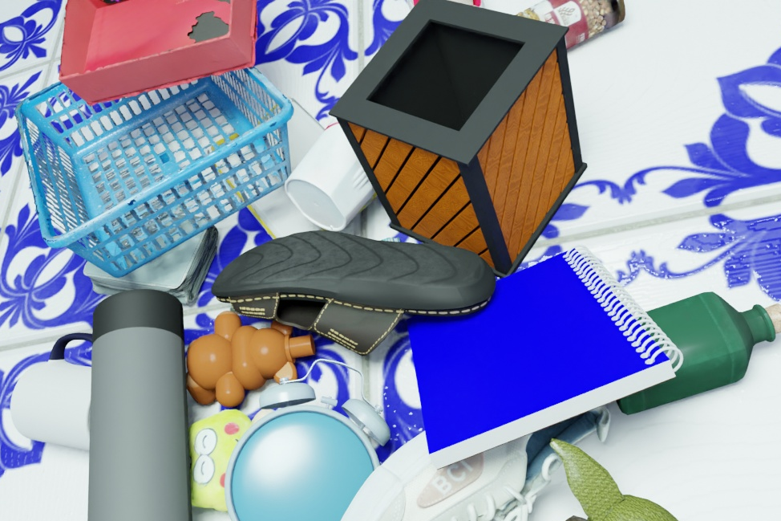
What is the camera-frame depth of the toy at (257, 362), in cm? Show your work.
Edges: (187, 354), (314, 354)
True size across the line of sight ≈ 12.1 cm
Apparent size = 314 − 187 = 127 px
Focal length ≈ 740 px
Distance from the camera = focal length × true size ÷ apparent size = 740 × 12.1 ÷ 127 = 70.5 cm
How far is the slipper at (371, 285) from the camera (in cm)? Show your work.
Edges: (215, 278), (482, 308)
True size across the line of sight ≈ 24.5 cm
Apparent size = √((482 − 215)² + (308 − 278)²) = 269 px
Distance from the camera = focal length × true size ÷ apparent size = 740 × 24.5 ÷ 269 = 67.4 cm
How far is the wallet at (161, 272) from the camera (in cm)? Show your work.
Edges: (84, 275), (218, 237)
True size across the line of sight ≈ 15.2 cm
Apparent size = √((218 − 84)² + (275 − 237)²) = 139 px
Distance from the camera = focal length × true size ÷ apparent size = 740 × 15.2 ÷ 139 = 80.9 cm
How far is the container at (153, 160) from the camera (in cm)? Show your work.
Edges: (28, 172), (289, 172)
True size across the line of sight ≈ 28.8 cm
Apparent size = 289 − 28 = 261 px
Distance from the camera = focal length × true size ÷ apparent size = 740 × 28.8 ÷ 261 = 81.7 cm
